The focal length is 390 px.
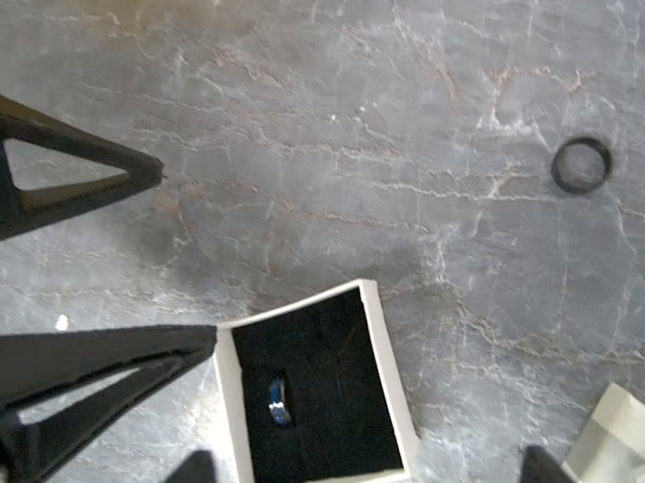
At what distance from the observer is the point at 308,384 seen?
0.169 meters

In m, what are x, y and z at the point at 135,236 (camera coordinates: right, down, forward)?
(-0.106, -0.002, 0.238)

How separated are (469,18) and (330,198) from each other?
0.106 m

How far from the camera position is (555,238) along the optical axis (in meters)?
0.165

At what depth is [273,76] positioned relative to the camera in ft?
0.729

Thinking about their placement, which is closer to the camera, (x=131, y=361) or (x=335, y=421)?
(x=131, y=361)

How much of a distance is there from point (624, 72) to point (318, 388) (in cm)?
18.4

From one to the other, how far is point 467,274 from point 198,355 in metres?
0.117

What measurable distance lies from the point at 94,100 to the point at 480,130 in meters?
0.231

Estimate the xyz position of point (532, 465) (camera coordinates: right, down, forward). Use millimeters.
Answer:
(47, 47, 84)

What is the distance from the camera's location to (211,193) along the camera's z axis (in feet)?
0.738

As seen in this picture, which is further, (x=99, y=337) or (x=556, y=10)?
(x=556, y=10)

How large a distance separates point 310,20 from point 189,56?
0.075 meters

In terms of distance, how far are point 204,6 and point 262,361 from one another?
0.195 metres

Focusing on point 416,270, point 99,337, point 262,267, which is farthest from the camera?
point 262,267

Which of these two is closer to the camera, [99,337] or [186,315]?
[99,337]

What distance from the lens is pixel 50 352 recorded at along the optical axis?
0.113m

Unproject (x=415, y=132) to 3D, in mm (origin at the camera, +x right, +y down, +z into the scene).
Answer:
(46, -49, 192)

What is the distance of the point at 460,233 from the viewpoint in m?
0.179

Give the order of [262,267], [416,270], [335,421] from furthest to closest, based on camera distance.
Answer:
[262,267] > [416,270] > [335,421]

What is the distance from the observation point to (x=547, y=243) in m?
0.166

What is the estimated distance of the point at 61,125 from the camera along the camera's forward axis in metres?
0.183

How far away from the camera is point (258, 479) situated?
0.169 meters
